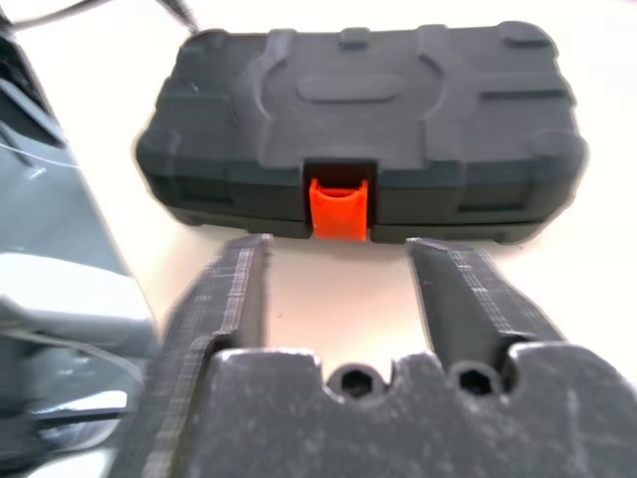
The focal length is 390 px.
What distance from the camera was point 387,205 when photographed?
18.6cm

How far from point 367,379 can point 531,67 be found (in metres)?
0.213

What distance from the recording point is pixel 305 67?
0.740 feet

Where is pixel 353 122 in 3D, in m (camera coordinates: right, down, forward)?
(0.019, -0.057, 0.196)

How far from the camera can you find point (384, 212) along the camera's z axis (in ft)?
0.624

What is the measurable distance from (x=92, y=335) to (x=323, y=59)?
39.7 centimetres

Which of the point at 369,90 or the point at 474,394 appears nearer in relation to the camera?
the point at 474,394

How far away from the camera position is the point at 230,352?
6.3cm

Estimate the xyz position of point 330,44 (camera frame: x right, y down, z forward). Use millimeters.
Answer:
(10, -117, 236)

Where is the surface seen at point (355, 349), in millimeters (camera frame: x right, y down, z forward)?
(21, 57, 204)

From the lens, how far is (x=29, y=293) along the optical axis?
38.7cm

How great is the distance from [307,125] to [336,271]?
0.269 feet

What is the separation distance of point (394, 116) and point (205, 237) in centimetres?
13.8

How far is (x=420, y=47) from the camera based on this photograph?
223mm

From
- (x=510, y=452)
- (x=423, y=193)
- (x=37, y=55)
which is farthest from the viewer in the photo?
(x=37, y=55)

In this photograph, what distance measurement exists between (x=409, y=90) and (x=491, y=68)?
0.154ft

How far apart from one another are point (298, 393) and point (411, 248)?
2.58 inches

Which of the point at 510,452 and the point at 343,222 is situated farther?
the point at 343,222

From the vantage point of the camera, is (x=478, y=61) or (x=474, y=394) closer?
(x=474, y=394)

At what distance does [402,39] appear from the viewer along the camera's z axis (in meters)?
0.231

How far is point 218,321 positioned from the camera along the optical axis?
0.217 feet

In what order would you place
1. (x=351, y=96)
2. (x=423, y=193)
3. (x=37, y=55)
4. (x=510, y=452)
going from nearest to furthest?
1. (x=510, y=452)
2. (x=423, y=193)
3. (x=351, y=96)
4. (x=37, y=55)

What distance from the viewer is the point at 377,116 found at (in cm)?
19.7
